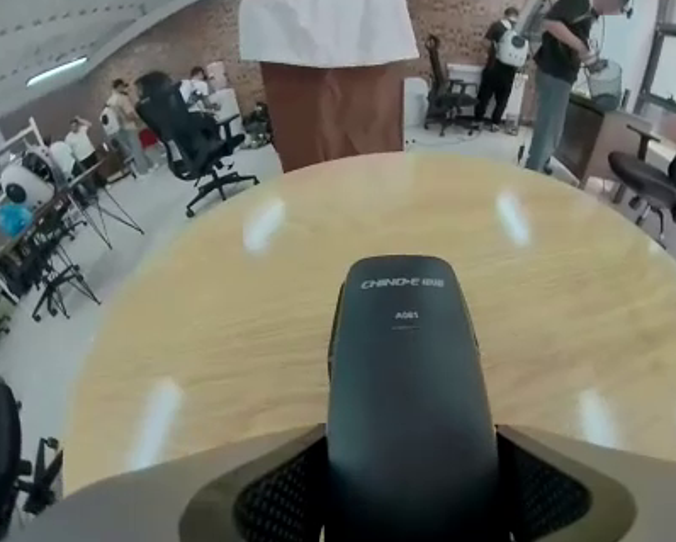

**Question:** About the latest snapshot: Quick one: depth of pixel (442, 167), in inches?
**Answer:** 13.0 inches.

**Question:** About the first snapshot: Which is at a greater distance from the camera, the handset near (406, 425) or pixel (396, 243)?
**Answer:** Pixel (396, 243).

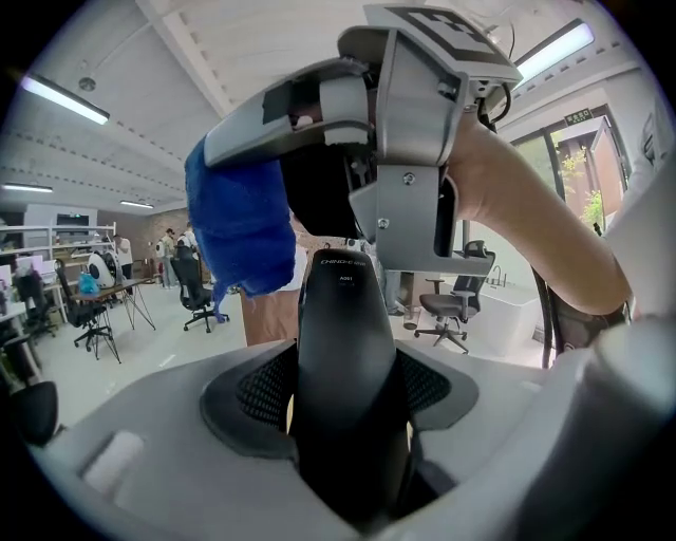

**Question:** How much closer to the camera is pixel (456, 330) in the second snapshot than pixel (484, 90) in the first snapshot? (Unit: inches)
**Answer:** 42.2 inches.

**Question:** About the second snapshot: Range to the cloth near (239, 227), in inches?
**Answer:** 3.3 inches.

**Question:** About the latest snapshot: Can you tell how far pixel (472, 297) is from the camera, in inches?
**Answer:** 49.4 inches.

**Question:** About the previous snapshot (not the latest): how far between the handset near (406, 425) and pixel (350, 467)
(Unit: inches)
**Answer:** 1.0 inches.

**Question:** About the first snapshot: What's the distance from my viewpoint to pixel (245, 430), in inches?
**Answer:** 5.5 inches.

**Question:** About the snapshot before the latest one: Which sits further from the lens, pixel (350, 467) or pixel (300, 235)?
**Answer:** Pixel (300, 235).

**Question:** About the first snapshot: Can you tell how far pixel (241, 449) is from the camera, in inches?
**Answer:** 2.9 inches.

